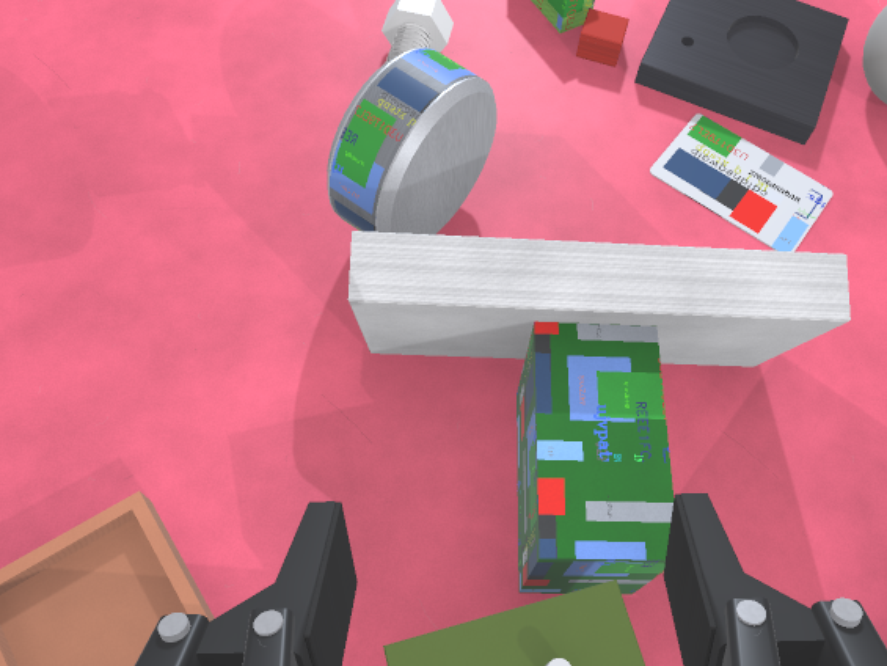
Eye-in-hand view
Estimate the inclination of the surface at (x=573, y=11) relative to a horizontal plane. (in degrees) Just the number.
90
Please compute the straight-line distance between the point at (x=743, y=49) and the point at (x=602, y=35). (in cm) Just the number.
8.4
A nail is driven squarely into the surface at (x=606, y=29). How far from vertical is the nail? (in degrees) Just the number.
0
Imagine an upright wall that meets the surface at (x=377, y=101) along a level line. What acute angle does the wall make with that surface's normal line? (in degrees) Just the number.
21
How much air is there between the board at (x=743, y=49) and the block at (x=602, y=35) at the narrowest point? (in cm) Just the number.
1.3
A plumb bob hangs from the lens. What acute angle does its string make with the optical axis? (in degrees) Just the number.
28
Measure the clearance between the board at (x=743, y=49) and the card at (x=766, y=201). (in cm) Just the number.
0.6
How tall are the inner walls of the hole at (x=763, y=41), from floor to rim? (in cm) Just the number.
0.5
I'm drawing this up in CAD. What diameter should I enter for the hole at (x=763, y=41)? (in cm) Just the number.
4.2
